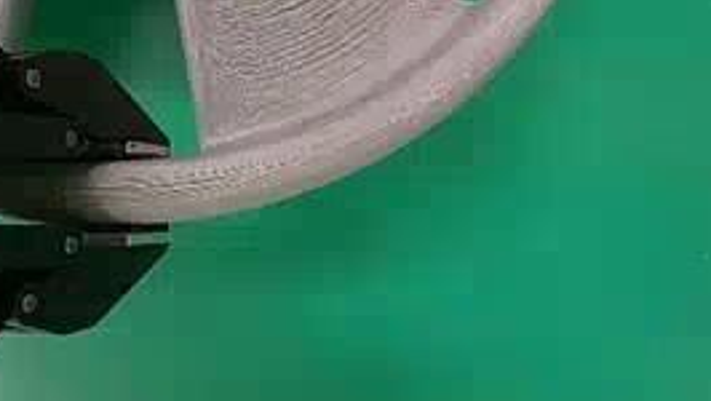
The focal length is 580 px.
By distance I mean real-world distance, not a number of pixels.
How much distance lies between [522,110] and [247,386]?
0.674 feet

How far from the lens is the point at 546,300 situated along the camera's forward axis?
12.84 inches

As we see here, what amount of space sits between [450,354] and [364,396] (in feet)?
0.170

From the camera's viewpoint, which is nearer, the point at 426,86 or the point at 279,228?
the point at 426,86

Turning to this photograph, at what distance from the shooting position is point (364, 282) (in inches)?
12.02

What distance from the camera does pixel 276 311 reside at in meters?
0.298

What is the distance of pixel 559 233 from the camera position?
0.324 m

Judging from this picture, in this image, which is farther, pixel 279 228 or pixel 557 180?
pixel 557 180

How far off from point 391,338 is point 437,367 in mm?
32

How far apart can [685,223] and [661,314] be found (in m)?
0.059

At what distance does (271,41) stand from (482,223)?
20.6 cm

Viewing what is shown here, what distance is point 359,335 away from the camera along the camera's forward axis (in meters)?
0.307

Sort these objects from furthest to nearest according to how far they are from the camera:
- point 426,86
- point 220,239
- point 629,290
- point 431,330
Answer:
1. point 629,290
2. point 431,330
3. point 220,239
4. point 426,86

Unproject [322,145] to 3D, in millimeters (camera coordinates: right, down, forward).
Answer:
(-7, -12, 123)

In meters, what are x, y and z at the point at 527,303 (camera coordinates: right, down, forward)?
(0.099, 0.059, 0.324)

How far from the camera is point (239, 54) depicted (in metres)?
0.132

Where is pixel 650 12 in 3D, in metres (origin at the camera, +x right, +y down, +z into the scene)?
(0.175, -0.112, 0.326)

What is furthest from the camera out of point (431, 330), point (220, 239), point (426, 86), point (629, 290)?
point (629, 290)

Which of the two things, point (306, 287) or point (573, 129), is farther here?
point (573, 129)

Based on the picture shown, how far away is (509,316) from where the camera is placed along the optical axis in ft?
1.056

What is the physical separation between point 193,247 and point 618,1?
270 mm

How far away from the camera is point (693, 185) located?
0.345 m

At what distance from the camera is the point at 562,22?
313 millimetres
